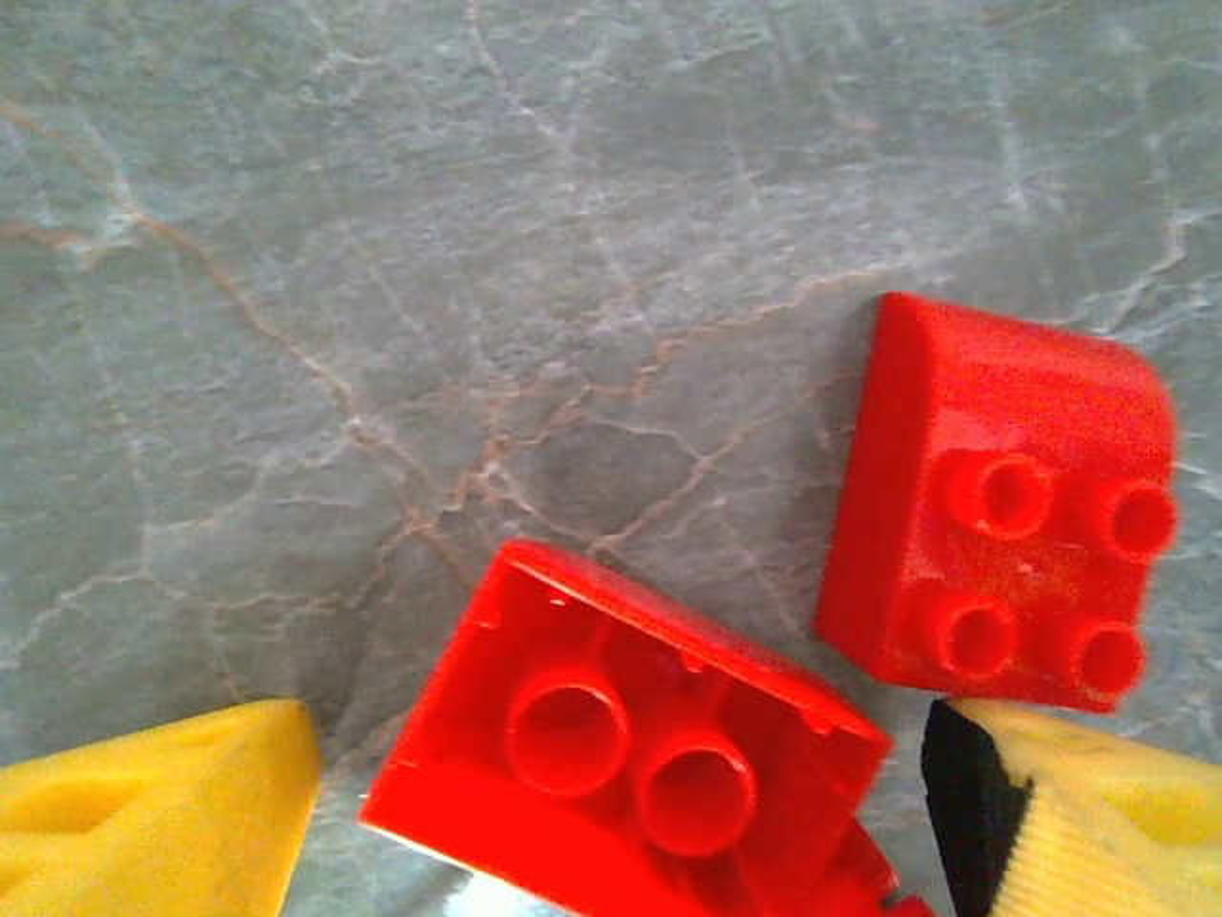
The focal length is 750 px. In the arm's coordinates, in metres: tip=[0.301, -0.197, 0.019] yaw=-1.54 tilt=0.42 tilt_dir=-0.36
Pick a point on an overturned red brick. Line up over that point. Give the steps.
Overturned red brick: pixel (621, 736)
Where the gripper would land: (611, 738)
Gap right in the image ≈ -0.001 m
Gap up in the image ≈ 0.007 m
Image right, in the arm's axes = (cos(yaw), sin(yaw)) = (cos(-1.54), sin(-1.54)) = (0.031, -1.000)
Image up, in the arm's axes = (-sin(yaw), cos(yaw)) = (1.000, 0.031)
Move = gap right × image right + gap up × image up = -0.001 × (0.031, -1.000) + 0.007 × (1.000, 0.031) = (0.007, 0.001) m
New position = tip + move = (0.301, -0.197) + (0.007, 0.001) = (0.308, -0.196) m
Length of the move = √(0.007² + 0.001²) = 0.007 m
Lined up already (within 0.02 m)? 0.007 < 0.02, so yes
